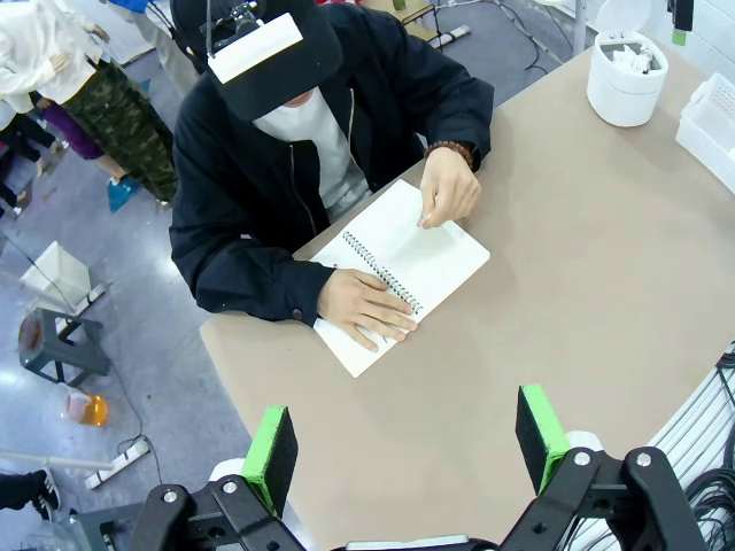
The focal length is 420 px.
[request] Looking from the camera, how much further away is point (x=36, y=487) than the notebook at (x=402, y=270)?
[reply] About 3.0 ft further away.
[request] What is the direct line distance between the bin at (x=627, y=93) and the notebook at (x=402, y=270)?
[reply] I'd say 1.7 ft.
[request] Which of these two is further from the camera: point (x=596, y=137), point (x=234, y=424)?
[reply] Point (x=234, y=424) sits farther back.
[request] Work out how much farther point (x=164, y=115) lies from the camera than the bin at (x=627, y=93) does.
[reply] That's about 6.2 ft.
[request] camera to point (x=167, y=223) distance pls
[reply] I'd say 6.7 ft.
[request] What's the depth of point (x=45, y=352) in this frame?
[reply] It's roughly 4.7 ft from the lens.
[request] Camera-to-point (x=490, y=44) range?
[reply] Around 6.5 ft.
